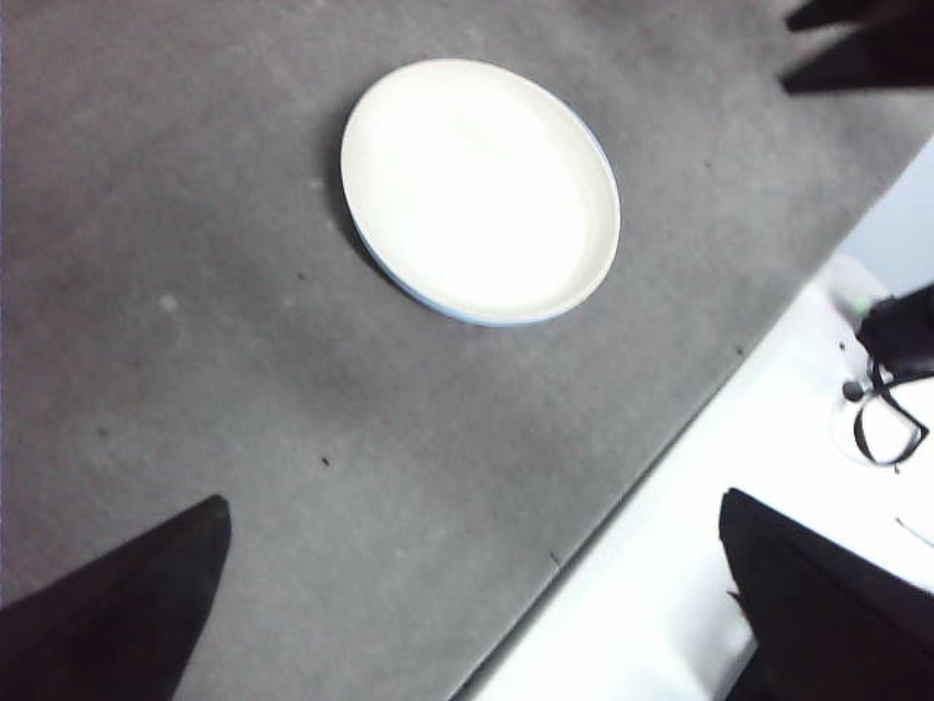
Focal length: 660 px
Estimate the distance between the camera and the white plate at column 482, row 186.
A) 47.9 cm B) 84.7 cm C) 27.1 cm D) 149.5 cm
A
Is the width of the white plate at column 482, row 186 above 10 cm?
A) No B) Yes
B
